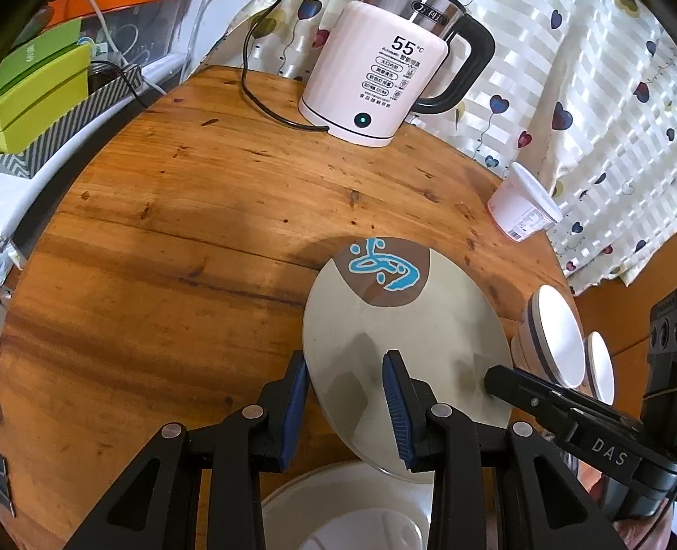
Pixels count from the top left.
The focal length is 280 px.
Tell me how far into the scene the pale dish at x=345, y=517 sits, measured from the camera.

~10.4 centimeters

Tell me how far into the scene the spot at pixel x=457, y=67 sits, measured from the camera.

~33.7 centimeters

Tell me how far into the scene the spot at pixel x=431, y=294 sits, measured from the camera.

~17.5 centimeters

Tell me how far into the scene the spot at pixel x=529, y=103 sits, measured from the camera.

~40.2 centimeters

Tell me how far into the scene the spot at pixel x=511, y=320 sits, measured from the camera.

~27.0 centimeters

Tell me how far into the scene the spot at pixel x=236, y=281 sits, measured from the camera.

~17.3 centimeters

